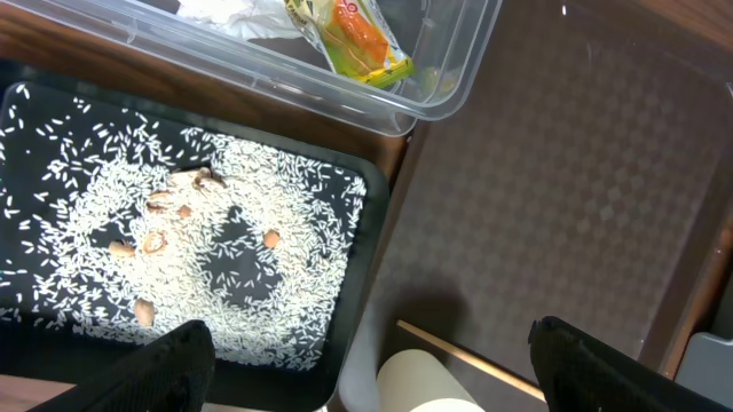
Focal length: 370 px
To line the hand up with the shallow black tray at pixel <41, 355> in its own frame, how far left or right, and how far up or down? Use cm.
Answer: left: 22.4 centimeters / down: 13.1 centimeters
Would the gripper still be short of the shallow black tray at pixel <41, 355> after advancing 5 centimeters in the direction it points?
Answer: yes
